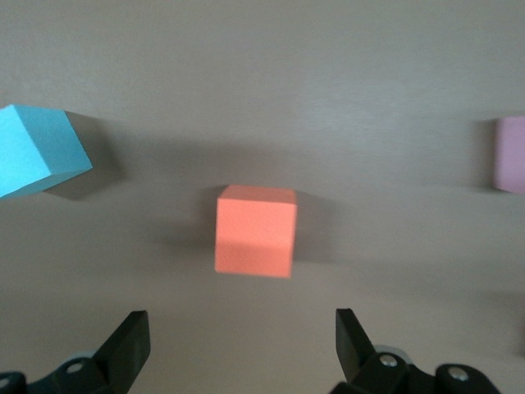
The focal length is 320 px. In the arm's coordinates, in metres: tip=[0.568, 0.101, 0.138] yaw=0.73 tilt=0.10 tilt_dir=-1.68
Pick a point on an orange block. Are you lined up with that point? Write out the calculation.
Orange block: at (255, 231)
Where the gripper would land: (256, 262)
Offset right in the image ≈ -0.001 m
Offset up in the image ≈ 0.023 m
Image right, in the arm's axes = (cos(yaw), sin(yaw)) = (cos(0.73), sin(0.73)) = (0.745, 0.667)
Image up, in the arm's axes = (-sin(yaw), cos(yaw)) = (-0.667, 0.745)
Move = offset right × image right + offset up × image up = -0.001 × (0.745, 0.667) + 0.023 × (-0.667, 0.745) = (-0.016, 0.016) m
Target = tip + move = (0.568, 0.101) + (-0.016, 0.016) = (0.552, 0.117) m
Length of the move = √((-0.016)² + 0.016²) = 0.023 m
Lined up (within 0.02 m)? 0.023 ≥ 0.02, so no
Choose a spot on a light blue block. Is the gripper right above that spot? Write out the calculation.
Light blue block: at (37, 148)
Where the gripper would land: (256, 262)
Offset right in the image ≈ -0.171 m
Offset up in the image ≈ 0.083 m
Image right, in the arm's axes = (cos(yaw), sin(yaw)) = (cos(0.73), sin(0.73)) = (0.745, 0.667)
Image up, in the arm's axes = (-sin(yaw), cos(yaw)) = (-0.667, 0.745)
Move = offset right × image right + offset up × image up = -0.171 × (0.745, 0.667) + 0.083 × (-0.667, 0.745) = (-0.183, -0.052) m
Target = tip + move = (0.568, 0.101) + (-0.183, -0.052) = (0.385, 0.049) m
Length of the move = √((-0.183)² + (-0.052)²) = 0.190 m
Lined up (within 0.02 m)? 0.190 ≥ 0.02, so no
